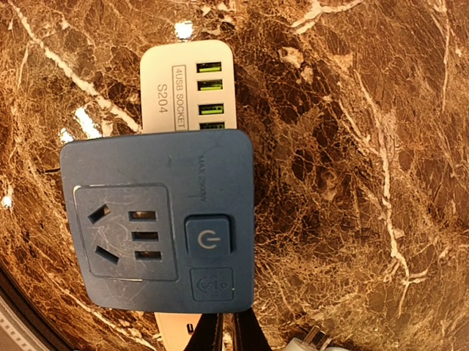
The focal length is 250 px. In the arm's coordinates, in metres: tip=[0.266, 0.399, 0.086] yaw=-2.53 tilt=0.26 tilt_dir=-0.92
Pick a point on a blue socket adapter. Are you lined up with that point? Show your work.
Blue socket adapter: pixel (160, 204)
Where the gripper would land: (229, 232)
Gap right in the image ≈ -0.017 m
Gap up in the image ≈ 0.049 m
Image right, in the arm's axes = (cos(yaw), sin(yaw)) = (cos(-2.53), sin(-2.53)) = (-0.819, -0.574)
Image up, in the arm's axes = (-sin(yaw), cos(yaw)) = (0.574, -0.819)
Move = gap right * image right + gap up * image up = -0.017 * (-0.819, -0.574) + 0.049 * (0.574, -0.819) = (0.042, -0.030) m
Target = tip + move = (0.266, 0.399) + (0.042, -0.030) = (0.308, 0.369) m
Length of the move = sqrt(0.042^2 + (-0.030)^2) = 0.052 m
Lined up (within 0.02 m)? 0.052 >= 0.02, so no
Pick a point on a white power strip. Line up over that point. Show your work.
White power strip: pixel (186, 77)
Where the gripper would land: (229, 232)
Gap right in the image ≈ -0.021 m
Gap up in the image ≈ 0.095 m
Image right, in the arm's axes = (cos(yaw), sin(yaw)) = (cos(-2.53), sin(-2.53)) = (-0.819, -0.574)
Image up, in the arm's axes = (-sin(yaw), cos(yaw)) = (0.574, -0.819)
Move = gap right * image right + gap up * image up = -0.021 * (-0.819, -0.574) + 0.095 * (0.574, -0.819) = (0.072, -0.066) m
Target = tip + move = (0.266, 0.399) + (0.072, -0.066) = (0.338, 0.333) m
Length of the move = sqrt(0.072^2 + (-0.066)^2) = 0.098 m
Lined up before moving (within 0.02 m)? 0.098 >= 0.02, so no
